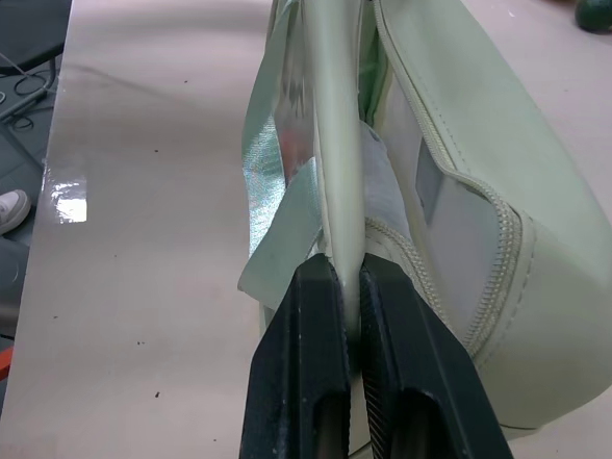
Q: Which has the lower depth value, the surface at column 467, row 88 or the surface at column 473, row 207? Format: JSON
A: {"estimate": "surface at column 473, row 207"}
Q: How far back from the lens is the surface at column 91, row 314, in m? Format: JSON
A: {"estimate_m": 0.223}
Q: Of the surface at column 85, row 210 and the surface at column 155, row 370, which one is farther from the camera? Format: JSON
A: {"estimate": "surface at column 85, row 210"}
